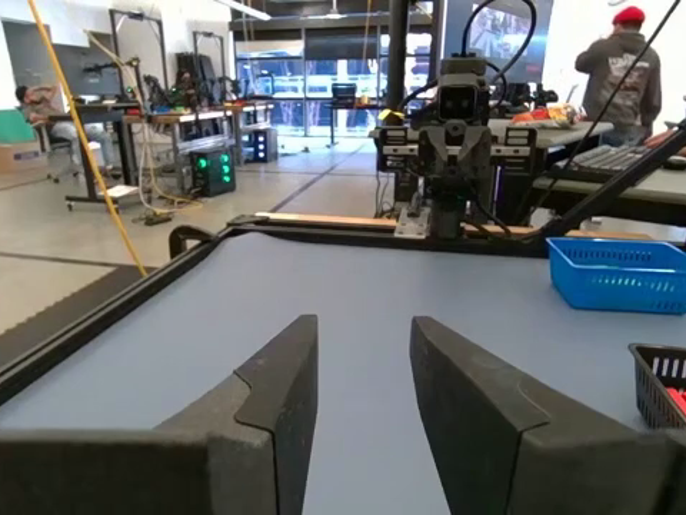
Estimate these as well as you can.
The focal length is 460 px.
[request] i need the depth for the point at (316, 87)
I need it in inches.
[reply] 202.3
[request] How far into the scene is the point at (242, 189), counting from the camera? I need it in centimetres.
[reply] 509.0
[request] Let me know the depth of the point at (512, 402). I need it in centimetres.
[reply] 6.6
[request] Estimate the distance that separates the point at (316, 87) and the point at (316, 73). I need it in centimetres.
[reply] 14.8
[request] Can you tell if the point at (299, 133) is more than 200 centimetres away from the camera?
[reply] Yes
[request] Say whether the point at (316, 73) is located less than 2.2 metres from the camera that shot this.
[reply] No
